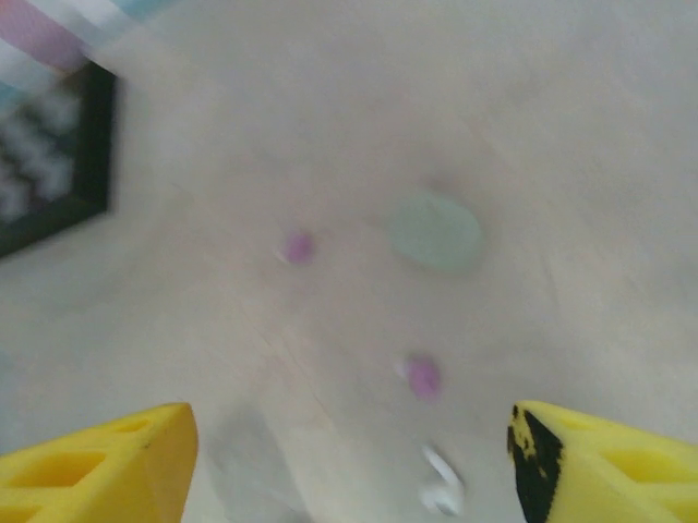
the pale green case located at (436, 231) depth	0.246 meters.
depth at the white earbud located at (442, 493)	0.237 meters.
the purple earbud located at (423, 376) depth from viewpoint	0.250 meters.
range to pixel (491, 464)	0.228 meters.
